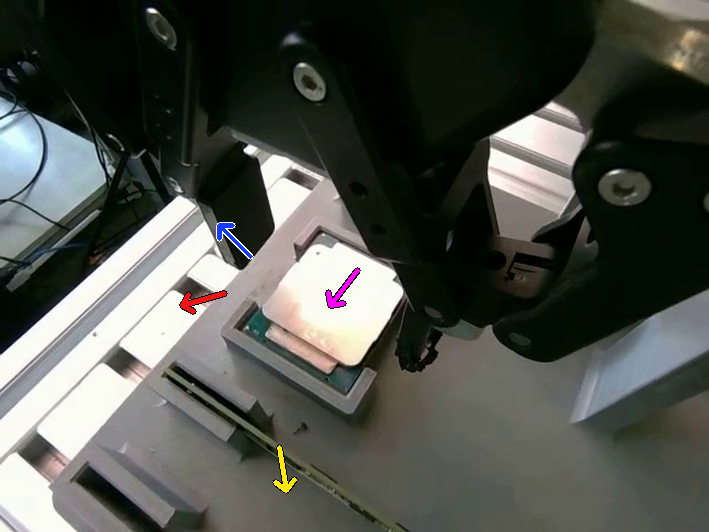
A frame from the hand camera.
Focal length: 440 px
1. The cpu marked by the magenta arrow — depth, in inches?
6.4in.
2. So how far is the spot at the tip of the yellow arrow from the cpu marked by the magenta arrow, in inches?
2.5in.
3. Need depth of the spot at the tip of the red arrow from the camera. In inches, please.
7.4in.
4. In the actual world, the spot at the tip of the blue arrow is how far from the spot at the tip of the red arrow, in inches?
2.8in.
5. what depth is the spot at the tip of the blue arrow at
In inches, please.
5.2in.
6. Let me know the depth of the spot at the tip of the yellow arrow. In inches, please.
5.6in.
